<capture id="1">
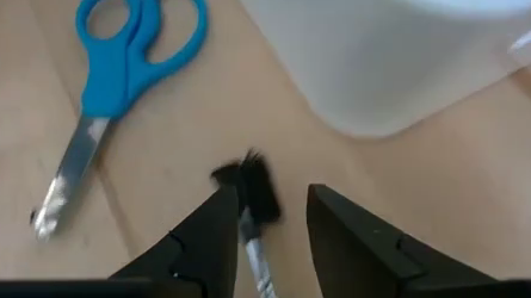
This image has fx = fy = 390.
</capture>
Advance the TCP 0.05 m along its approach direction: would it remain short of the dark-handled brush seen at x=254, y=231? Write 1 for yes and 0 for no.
0
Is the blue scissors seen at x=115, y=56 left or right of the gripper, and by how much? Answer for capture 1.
left by 0.063 m
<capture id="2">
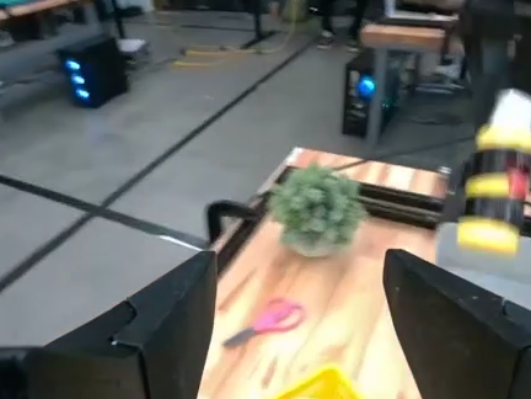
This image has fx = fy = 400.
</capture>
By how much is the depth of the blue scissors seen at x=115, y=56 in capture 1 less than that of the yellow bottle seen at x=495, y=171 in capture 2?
0.076 m
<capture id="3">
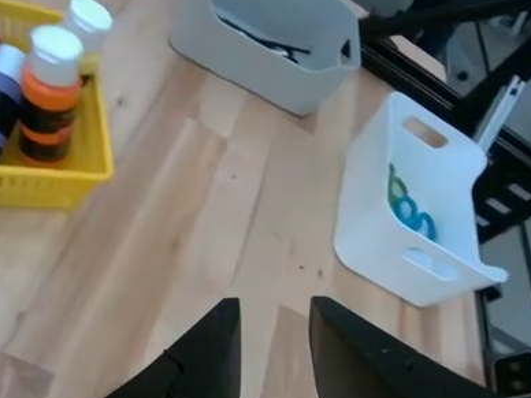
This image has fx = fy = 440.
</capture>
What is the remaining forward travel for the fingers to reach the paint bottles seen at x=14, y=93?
0.202 m
